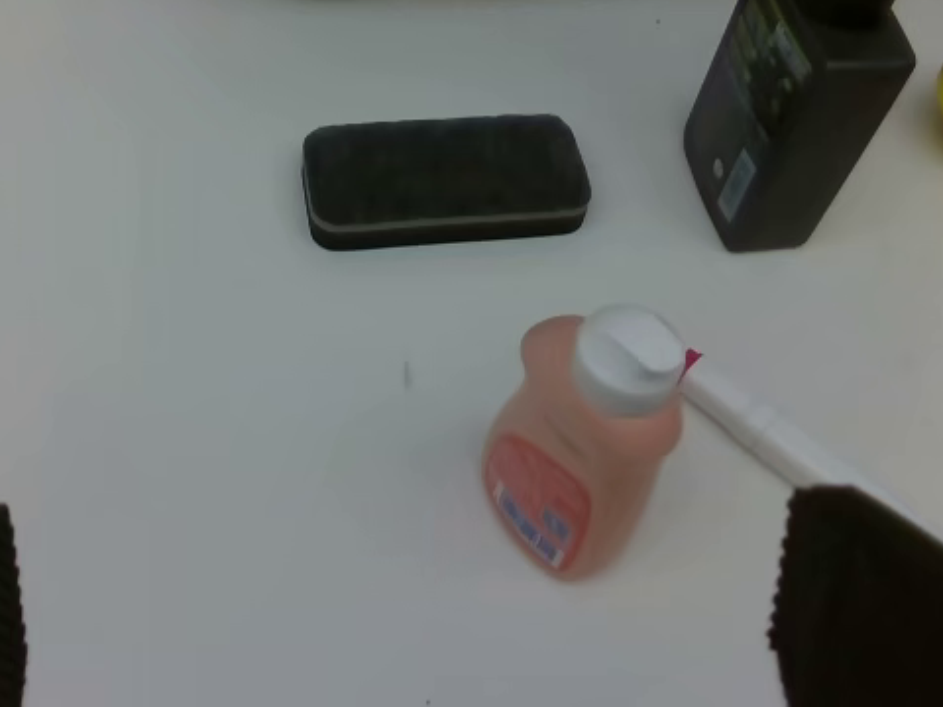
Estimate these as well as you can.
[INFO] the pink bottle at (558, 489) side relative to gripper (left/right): right
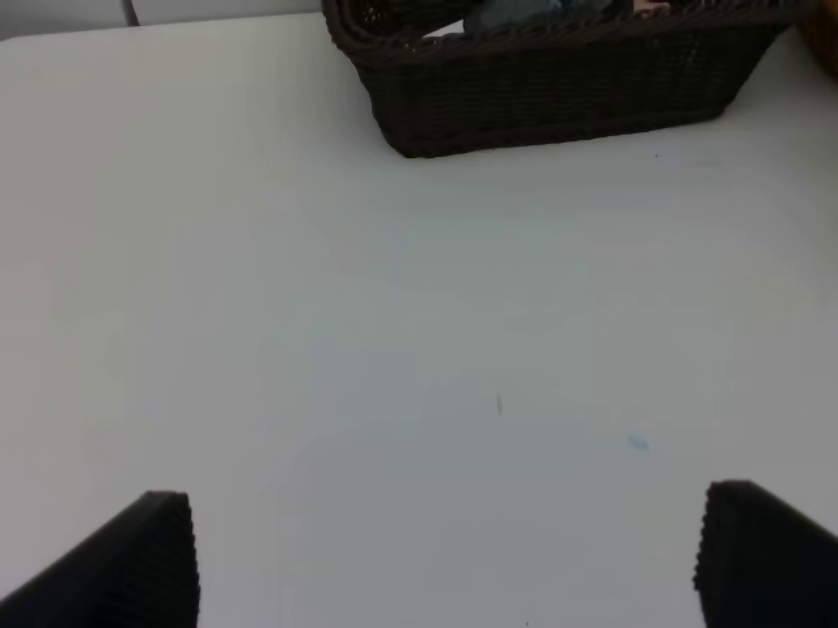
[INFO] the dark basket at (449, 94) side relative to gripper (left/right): right
